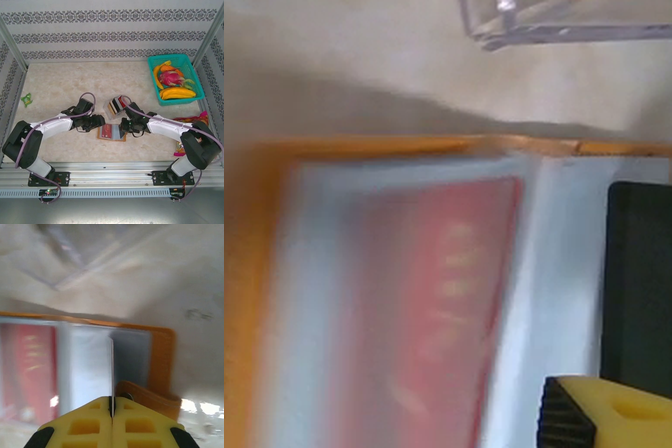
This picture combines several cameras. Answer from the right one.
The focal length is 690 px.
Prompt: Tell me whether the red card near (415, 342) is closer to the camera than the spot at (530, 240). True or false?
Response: True.

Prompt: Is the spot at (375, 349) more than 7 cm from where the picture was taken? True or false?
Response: True.

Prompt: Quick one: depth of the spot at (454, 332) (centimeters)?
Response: Somewhere near 15.3 cm.

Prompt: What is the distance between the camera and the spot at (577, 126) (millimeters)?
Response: That's 180 mm.

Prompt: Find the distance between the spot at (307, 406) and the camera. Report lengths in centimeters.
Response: It's about 13.3 cm away.

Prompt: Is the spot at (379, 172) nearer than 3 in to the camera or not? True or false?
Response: False.

